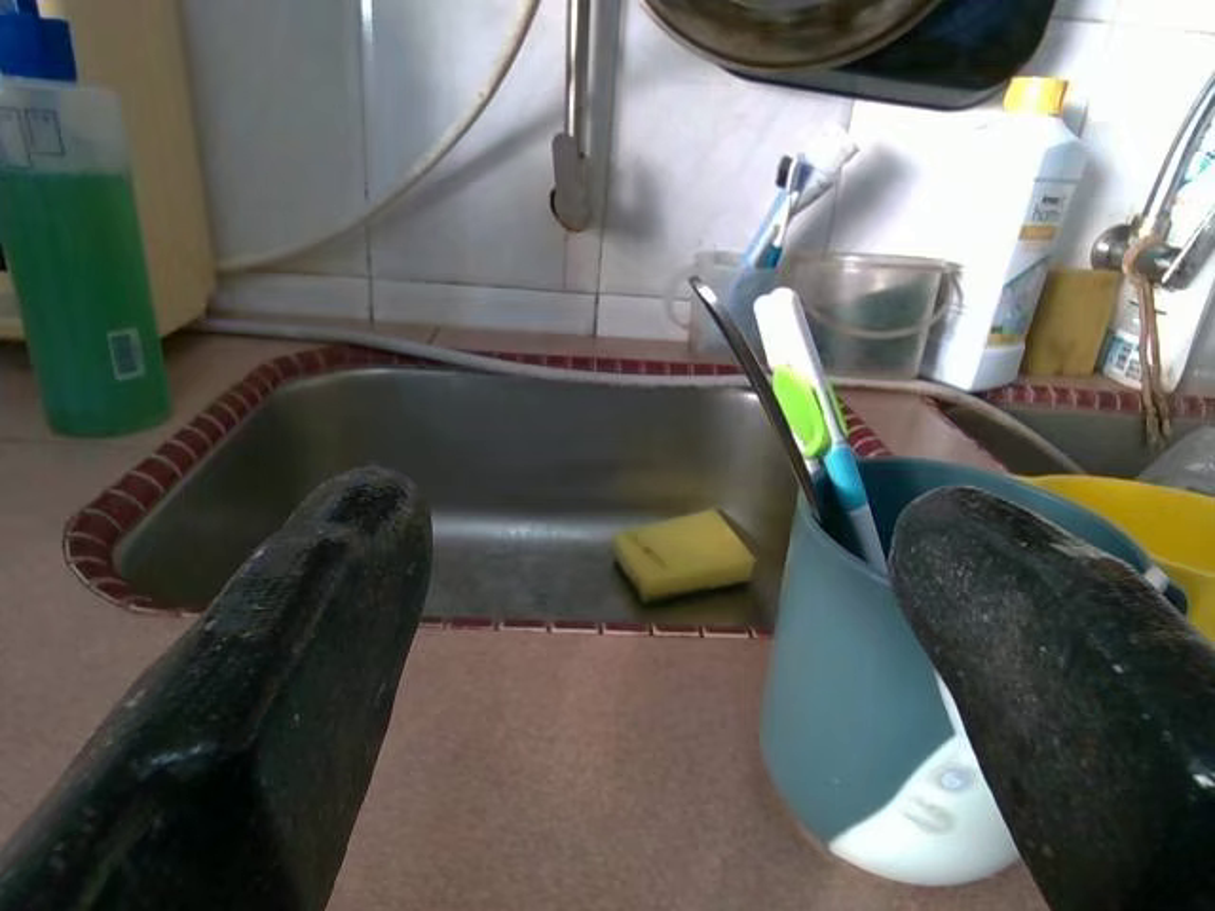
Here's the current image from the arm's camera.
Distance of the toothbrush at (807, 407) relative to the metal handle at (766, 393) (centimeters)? 1.2 cm
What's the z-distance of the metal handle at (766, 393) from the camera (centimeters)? 20.5 cm
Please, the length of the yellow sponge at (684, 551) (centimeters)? 9.8 cm
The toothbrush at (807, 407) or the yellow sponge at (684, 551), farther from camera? the yellow sponge
